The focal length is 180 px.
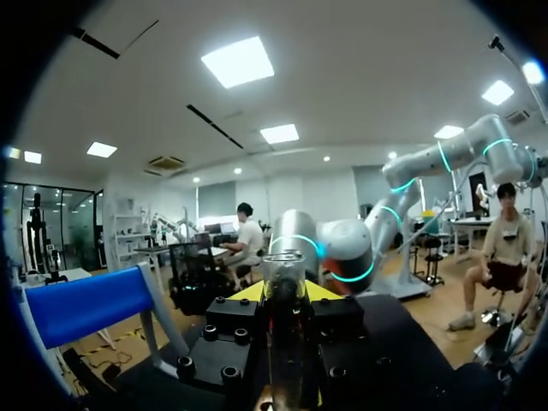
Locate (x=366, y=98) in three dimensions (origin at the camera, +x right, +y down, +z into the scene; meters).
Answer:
(1.162, -1.620, 1.982)

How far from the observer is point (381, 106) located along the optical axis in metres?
2.122

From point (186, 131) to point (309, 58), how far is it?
2.133 m

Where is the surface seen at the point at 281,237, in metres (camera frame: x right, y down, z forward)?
(-0.004, 0.046, 0.355)

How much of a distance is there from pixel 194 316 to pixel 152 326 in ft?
6.536

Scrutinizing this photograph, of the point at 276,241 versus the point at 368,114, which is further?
the point at 368,114

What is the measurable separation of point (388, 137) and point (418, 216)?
8.875ft

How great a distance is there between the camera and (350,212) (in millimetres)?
4991

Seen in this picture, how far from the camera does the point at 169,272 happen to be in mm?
3565

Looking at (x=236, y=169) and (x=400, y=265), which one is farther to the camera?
(x=236, y=169)

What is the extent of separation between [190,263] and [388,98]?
10.567ft

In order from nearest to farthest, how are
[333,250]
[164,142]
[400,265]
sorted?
[333,250], [164,142], [400,265]

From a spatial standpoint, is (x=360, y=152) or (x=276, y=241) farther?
(x=360, y=152)

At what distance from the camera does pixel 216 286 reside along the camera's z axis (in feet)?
5.190

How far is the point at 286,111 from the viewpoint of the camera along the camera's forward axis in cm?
236.0

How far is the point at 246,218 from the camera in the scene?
2541 mm

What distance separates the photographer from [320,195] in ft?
16.896

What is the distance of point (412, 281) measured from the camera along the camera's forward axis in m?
1.899

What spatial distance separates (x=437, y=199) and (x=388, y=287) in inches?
161.30

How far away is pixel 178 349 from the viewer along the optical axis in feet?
0.680

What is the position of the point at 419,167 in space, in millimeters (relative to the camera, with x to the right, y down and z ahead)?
(436, -151, 450)

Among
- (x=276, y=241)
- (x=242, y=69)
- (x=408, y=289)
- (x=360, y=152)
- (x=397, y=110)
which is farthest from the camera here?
(x=360, y=152)

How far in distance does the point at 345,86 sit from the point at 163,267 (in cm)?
544.1
